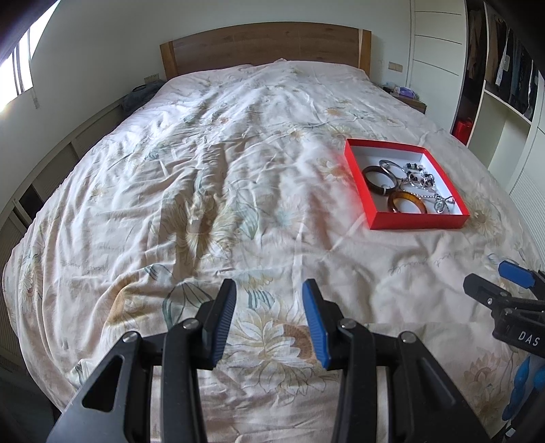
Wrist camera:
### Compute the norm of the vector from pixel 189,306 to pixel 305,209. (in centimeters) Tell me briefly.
Straight-line distance, pixel 189,306 to pixel 305,209: 20.4 centimeters.

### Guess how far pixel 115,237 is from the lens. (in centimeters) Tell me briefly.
Looking through the camera, pixel 115,237 is about 27.9 centimeters away.

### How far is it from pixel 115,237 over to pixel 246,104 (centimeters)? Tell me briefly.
Straight-line distance, pixel 115,237 to pixel 246,104: 58.9 centimeters.

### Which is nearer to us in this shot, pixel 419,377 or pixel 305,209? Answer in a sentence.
Comparing how far pixel 419,377 and pixel 305,209 are from the camera, the nearer is pixel 419,377.

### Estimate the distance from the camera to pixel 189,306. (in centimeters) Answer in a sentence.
The distance between the camera and pixel 189,306 comes out to 21.5 centimeters.

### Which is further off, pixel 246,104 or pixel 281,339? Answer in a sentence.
Of pixel 246,104 and pixel 281,339, the one sitting further away is pixel 246,104.

